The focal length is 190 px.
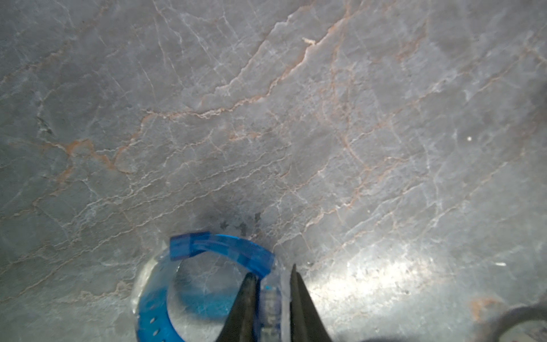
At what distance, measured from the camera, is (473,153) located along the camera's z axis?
11.1 cm

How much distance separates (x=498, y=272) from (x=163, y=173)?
205 millimetres

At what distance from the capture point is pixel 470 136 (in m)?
0.111

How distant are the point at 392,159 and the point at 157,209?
0.461 ft

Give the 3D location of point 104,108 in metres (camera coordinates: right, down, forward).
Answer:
(-0.099, -0.035, 0.113)

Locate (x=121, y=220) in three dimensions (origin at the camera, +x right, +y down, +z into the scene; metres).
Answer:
(-0.090, 0.027, 0.114)

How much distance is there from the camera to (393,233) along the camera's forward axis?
113mm

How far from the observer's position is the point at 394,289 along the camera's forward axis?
114mm

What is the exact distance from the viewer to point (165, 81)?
112mm

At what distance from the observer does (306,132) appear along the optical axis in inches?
4.39

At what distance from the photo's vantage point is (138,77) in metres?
0.112

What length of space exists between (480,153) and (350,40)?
0.097 meters

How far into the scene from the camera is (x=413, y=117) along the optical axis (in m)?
0.111

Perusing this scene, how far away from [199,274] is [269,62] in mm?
124
